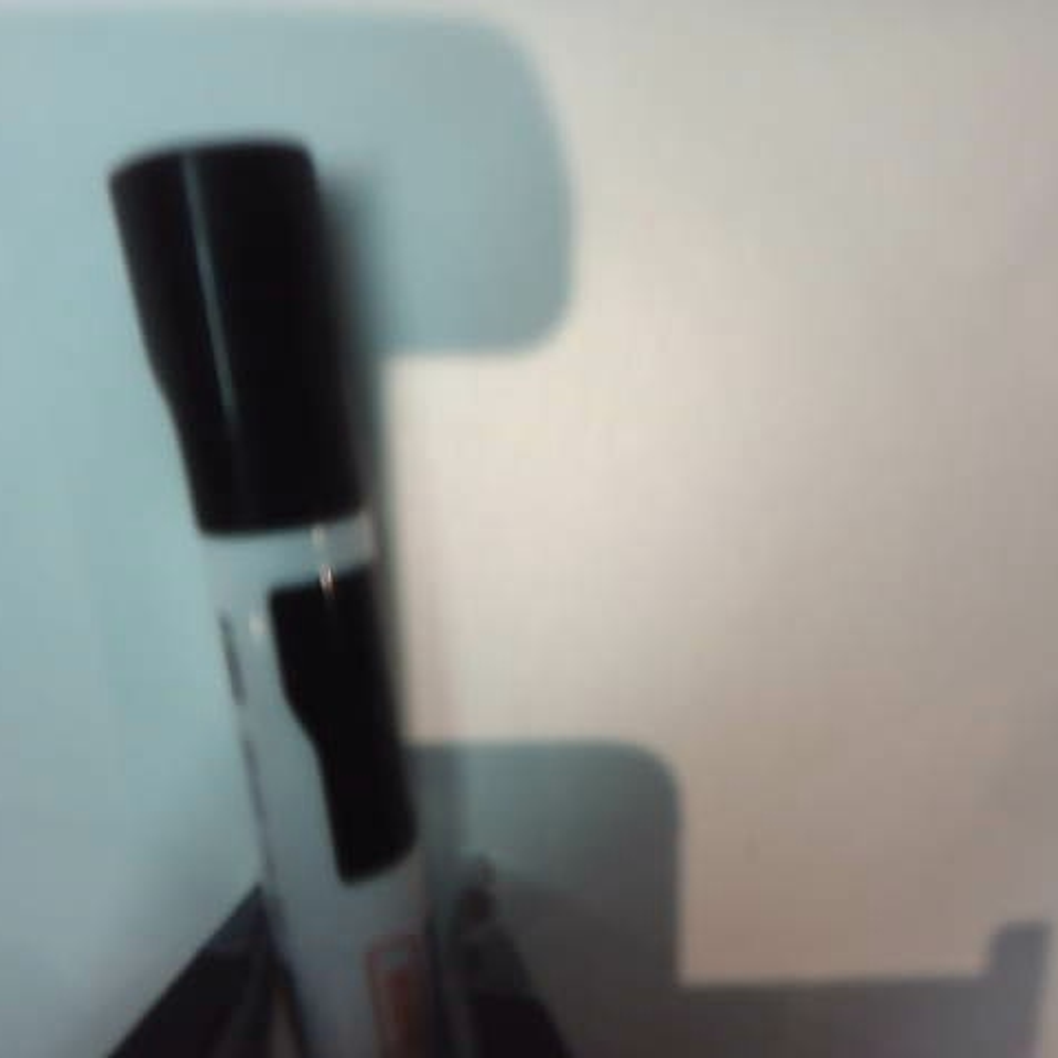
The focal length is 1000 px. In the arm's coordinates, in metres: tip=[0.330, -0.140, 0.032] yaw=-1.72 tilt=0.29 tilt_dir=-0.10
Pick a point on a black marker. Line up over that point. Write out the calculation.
Black marker: pixel (278, 554)
Going straight down, the gripper lands at: (363, 932)
Error right in the image ≈ -0.008 m
Error up in the image ≈ 0.037 m
Image right, in the arm's axes = (cos(yaw), sin(yaw)) = (cos(-1.72), sin(-1.72)) = (-0.149, -0.989)
Image up, in the arm's axes = (-sin(yaw), cos(yaw)) = (0.989, -0.149)
Move = error right × image right + error up × image up = -0.008 × (-0.149, -0.989) + 0.037 × (0.989, -0.149) = (0.038, 0.002) m
Goal = tip + move = (0.330, -0.140) + (0.038, 0.002) = (0.368, -0.138) m
Distance to move = √(0.038² + 0.002²) = 0.038 m
Already lined up (within 0.02 m)? 0.038 ≥ 0.02, so no
